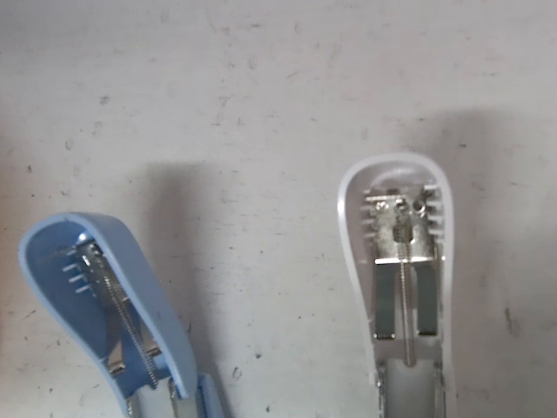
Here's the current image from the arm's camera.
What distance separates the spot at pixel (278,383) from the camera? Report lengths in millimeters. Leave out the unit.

133

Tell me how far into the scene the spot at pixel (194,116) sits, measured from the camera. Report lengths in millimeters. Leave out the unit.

164

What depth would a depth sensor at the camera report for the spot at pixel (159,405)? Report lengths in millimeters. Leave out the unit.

131

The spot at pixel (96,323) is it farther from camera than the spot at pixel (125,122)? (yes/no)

No.

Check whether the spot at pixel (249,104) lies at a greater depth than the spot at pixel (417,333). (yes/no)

Yes.

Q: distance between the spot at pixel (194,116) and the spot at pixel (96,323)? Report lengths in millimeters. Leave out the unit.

74

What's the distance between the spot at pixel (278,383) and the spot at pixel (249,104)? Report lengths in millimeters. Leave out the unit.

92

